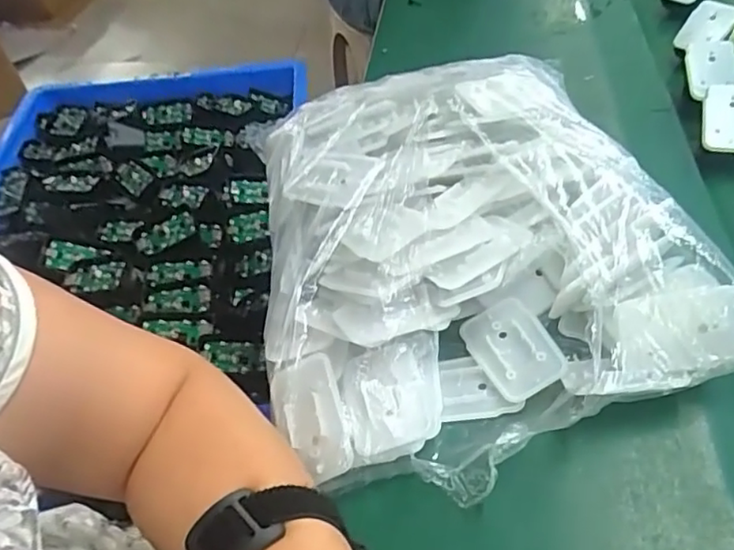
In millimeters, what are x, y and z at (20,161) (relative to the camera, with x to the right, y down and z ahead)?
(-425, -136, 840)

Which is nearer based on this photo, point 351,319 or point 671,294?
point 671,294

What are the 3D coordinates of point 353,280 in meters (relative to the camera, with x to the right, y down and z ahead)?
(-0.006, 0.004, 0.363)

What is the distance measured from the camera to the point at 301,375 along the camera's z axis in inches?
13.36

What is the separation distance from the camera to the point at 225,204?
2.366 feet

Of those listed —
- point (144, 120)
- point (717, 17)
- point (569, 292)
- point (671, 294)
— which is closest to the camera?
point (671, 294)

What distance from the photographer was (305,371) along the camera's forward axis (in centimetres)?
34.0

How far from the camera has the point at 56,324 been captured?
0.900 ft

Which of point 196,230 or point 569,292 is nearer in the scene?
point 569,292

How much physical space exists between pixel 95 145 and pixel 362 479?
634 mm

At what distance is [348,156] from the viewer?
0.42 m

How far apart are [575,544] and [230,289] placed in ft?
1.60

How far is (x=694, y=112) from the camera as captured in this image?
1.645 feet

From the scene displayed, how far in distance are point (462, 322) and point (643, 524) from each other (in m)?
0.16

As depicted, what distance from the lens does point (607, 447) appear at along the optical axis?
30.8 centimetres

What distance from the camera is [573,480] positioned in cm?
29.9

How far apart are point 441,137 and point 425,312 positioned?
0.14 metres

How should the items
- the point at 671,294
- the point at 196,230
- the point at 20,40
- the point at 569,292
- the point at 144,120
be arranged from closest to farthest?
1. the point at 671,294
2. the point at 569,292
3. the point at 196,230
4. the point at 144,120
5. the point at 20,40

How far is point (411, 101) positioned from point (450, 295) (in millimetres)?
176

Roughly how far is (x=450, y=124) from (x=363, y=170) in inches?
2.66

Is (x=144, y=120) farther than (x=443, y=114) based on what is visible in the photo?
Yes

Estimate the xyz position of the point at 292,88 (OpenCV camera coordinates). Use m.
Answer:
(-0.097, -0.255, 0.890)

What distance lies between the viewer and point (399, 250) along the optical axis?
33.8 cm
